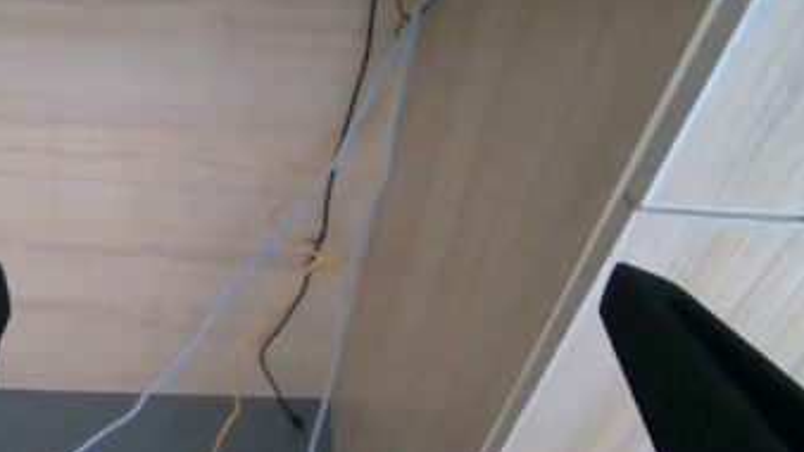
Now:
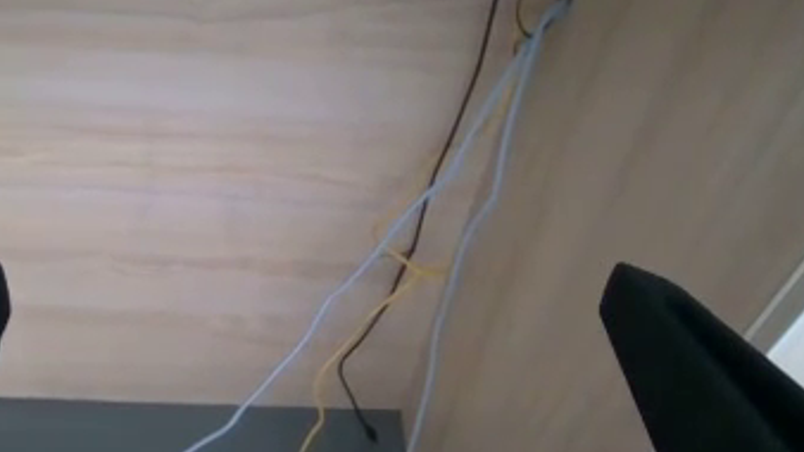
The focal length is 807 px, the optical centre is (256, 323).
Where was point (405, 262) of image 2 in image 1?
[313, 249]
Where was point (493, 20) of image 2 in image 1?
[376, 3]
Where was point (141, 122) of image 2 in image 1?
[39, 107]
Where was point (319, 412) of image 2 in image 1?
[235, 400]
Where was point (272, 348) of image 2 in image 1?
[193, 336]
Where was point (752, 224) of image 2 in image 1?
[563, 196]
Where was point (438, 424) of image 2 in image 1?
[352, 411]
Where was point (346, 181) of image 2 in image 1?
[249, 167]
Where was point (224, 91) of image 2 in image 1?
[118, 76]
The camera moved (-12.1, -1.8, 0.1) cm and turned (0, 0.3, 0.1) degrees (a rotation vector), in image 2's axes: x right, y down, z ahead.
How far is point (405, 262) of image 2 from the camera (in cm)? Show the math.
In image 1: (313, 249)
Lens distortion: small
Corrected for the turn = (313, 249) rotated by (0, -0.3, -0.1) degrees = (309, 249)
Parallax in x = 309 - 405 = -96 px
Pixels from centre = 309 - 256 = 53 px
Depth = (focal length * move right - pixels from centre * move ahead) / parallax = (807 * (-12.1) - 53 * 0.1) / (-96) = (-9764.7 - 5.3) / (-96) = -9770 / (-96) = 101.8 cm
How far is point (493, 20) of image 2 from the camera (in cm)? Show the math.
In image 1: (376, 3)
Lens distortion: small
Corrected for the turn = (376, 3) rotated by (0, -0.3, -0.1) degrees = (371, 3)
Parallax in x = 371 - 493 = -122 px
Pixels from centre = 371 - 256 = 115 px
Depth = (focal length * move right - pixels from centre * move ahead) / parallax = (807 * (-12.1) - 115 * 0.1) / (-122) = (-9764.7 - 11.5) / (-122) = -9776.2 / (-122) = 80.1 cm
